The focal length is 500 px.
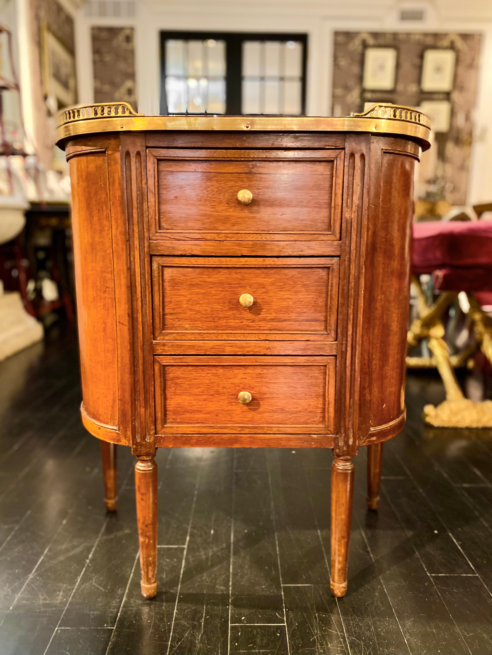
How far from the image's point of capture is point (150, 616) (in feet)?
3.71

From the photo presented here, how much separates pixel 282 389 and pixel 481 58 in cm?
725

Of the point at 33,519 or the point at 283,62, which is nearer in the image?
the point at 33,519

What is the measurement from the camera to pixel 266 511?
155 centimetres

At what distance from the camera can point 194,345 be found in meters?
1.07

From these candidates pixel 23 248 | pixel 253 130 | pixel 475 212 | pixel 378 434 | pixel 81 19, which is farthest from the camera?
pixel 81 19

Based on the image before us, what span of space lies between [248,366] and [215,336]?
0.32 ft

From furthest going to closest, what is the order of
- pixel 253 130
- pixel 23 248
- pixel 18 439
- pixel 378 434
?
pixel 23 248 → pixel 18 439 → pixel 378 434 → pixel 253 130

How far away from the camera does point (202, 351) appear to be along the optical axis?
1.07m

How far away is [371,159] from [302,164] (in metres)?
0.14

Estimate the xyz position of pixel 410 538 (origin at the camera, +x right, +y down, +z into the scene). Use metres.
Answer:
(0.47, 0.61, 1.43)

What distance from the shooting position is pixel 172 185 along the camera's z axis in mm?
1012

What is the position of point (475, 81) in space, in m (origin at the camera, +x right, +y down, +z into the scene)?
(3.03, -3.25, 6.59)

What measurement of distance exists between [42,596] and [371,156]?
1244mm

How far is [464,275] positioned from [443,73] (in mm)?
5581

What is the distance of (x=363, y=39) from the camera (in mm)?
6477

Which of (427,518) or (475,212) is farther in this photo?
(475,212)

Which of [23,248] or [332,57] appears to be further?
[332,57]

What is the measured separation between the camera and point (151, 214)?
40.0 inches

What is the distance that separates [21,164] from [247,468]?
4.18 meters

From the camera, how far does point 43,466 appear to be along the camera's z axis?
1.85 metres

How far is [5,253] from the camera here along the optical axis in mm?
4137

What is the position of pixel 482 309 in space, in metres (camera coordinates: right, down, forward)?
(1.23, -0.09, 2.60)
